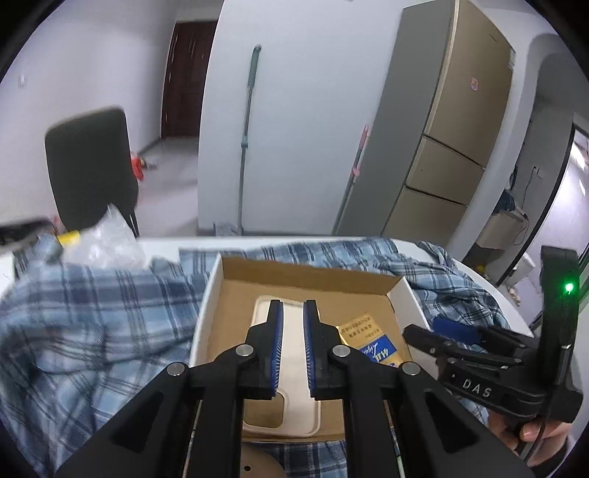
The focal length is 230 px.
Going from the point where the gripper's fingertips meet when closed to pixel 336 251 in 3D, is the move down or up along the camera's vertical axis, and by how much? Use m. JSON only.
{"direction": "up", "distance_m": 0.029}

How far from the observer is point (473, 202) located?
3.604ft

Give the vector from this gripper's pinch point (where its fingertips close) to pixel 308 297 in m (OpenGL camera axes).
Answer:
(0.017, -0.024, -0.136)

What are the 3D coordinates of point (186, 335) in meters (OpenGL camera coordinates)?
(-0.104, -0.084, -0.189)

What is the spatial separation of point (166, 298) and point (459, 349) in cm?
25.9

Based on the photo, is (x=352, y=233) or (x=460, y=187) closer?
(x=460, y=187)

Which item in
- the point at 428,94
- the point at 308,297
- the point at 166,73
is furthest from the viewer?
the point at 166,73

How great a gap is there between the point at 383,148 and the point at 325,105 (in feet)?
1.25

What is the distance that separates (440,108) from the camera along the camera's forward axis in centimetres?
63.4

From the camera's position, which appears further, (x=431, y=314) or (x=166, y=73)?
(x=166, y=73)

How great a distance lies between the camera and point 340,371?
0.236 feet

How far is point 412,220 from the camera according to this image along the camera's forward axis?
98.9 centimetres

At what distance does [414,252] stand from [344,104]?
3.244 ft

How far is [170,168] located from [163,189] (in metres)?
0.55

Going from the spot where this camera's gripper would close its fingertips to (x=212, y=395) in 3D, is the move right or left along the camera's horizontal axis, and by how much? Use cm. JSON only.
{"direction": "left", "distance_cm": 2.4}

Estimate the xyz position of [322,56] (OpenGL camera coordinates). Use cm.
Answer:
(14.4, 97.4, -83.5)

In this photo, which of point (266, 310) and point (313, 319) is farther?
point (266, 310)

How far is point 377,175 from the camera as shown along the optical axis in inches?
43.44

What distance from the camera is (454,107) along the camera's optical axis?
0.62 meters

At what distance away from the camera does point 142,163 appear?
6.638 feet

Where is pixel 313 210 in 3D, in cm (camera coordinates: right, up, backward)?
(12.2, 24.1, -142.8)

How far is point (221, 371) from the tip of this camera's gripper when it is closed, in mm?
69

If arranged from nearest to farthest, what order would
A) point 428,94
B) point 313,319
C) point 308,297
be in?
point 313,319 → point 308,297 → point 428,94

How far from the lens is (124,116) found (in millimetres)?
528

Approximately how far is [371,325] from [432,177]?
909 mm

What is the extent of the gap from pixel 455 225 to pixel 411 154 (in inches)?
22.47

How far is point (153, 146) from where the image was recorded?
275.3 cm
